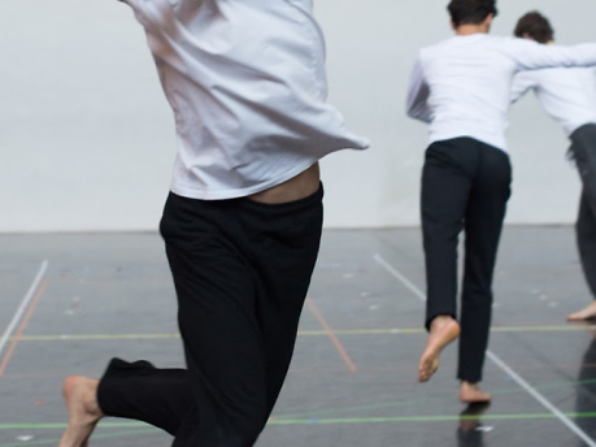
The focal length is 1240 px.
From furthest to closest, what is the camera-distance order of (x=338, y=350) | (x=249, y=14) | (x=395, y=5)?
(x=395, y=5) > (x=338, y=350) > (x=249, y=14)

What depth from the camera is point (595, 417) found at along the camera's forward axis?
14.8 ft

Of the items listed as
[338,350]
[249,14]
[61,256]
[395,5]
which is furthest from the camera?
[395,5]

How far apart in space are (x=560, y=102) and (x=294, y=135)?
403cm

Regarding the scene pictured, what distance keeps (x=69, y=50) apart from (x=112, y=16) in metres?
0.47

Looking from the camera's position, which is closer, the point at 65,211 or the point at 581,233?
the point at 581,233

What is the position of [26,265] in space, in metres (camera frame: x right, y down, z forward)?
(-1.89, 0.29, 8.64)

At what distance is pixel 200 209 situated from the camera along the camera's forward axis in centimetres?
267

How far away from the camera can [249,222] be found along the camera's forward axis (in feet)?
8.78

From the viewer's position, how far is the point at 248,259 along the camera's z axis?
270 centimetres

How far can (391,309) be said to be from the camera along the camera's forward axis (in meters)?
6.77

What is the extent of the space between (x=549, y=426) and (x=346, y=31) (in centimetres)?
686

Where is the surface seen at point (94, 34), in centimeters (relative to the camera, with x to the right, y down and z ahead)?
(-176, -163, 1064)

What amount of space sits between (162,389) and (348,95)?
8223mm

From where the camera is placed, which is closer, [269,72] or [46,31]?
[269,72]

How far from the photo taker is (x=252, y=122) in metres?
2.57

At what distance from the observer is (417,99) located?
195 inches

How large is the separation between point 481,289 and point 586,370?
0.83m

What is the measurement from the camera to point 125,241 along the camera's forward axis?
10.2 meters

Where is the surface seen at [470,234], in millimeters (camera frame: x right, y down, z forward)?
(656, 41, 4738)

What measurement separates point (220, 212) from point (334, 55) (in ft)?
27.2

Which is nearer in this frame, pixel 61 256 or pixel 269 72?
pixel 269 72

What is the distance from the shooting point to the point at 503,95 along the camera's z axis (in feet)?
15.5
